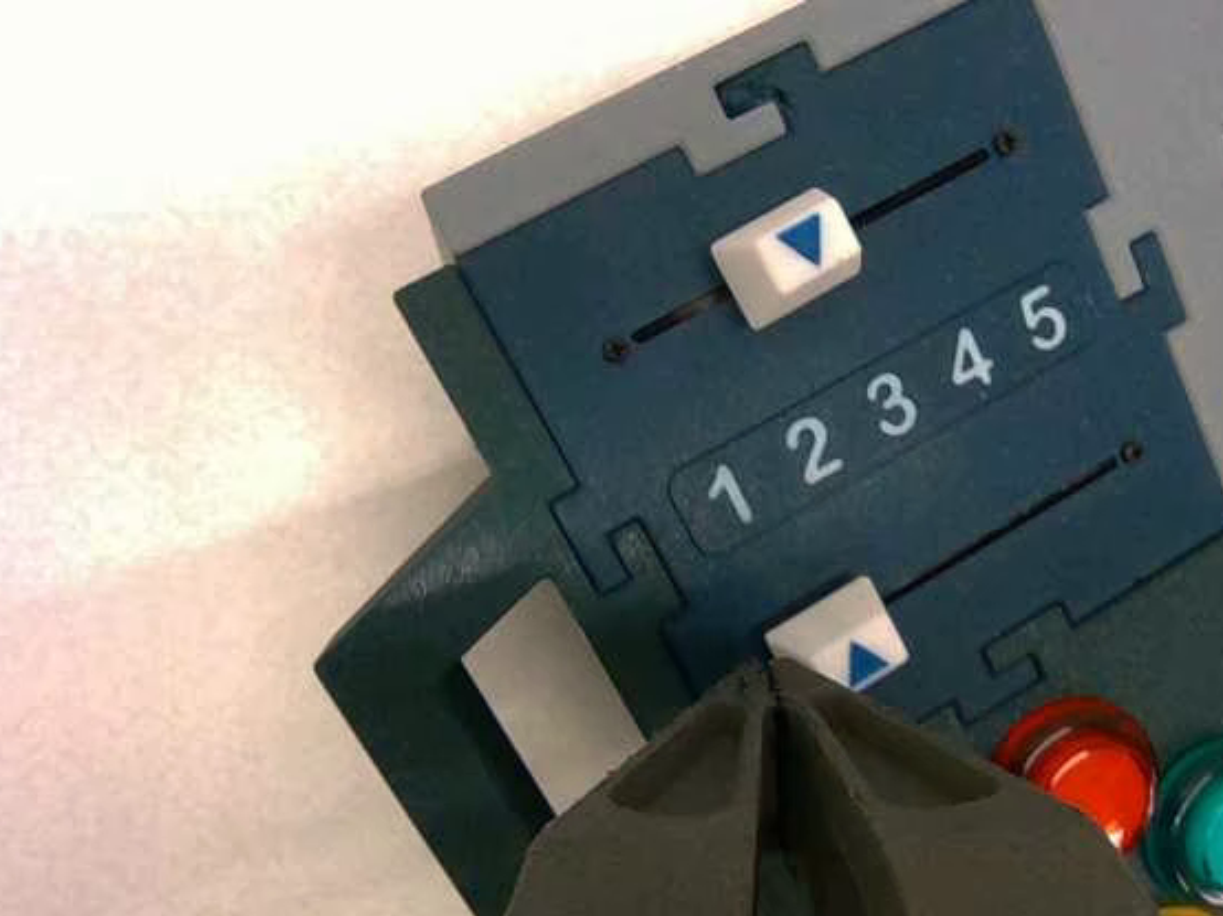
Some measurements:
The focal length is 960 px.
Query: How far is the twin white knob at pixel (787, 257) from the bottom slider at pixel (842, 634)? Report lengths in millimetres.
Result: 58 mm.
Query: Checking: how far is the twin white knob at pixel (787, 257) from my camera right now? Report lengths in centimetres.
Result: 13.2 cm.
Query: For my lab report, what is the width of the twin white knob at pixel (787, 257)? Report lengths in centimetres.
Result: 1.3 cm.
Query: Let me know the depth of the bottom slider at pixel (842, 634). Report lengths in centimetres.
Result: 15.1 cm.
